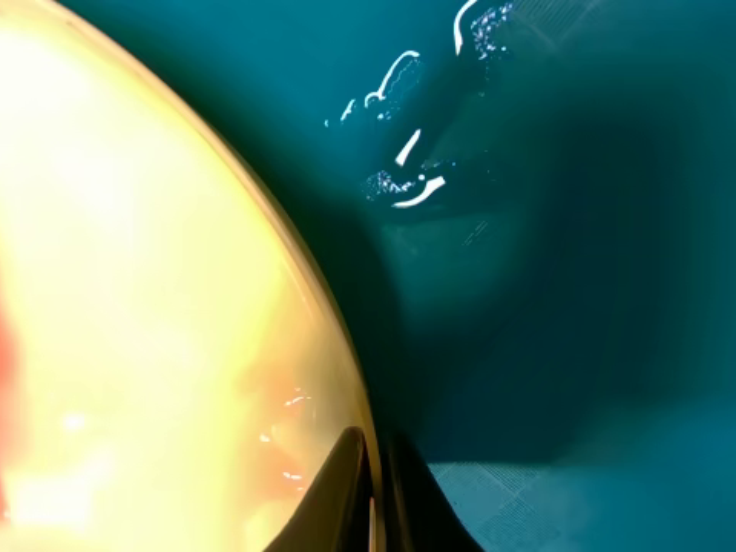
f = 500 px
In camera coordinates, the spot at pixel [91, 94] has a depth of 0.10 metres.
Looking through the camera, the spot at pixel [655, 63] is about 0.07 metres away.
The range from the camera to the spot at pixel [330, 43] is 0.08 metres.
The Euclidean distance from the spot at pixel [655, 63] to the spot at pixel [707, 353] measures 0.05 metres.
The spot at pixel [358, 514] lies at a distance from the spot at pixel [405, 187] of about 0.05 metres.
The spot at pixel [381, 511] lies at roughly 0.09 metres from the camera.
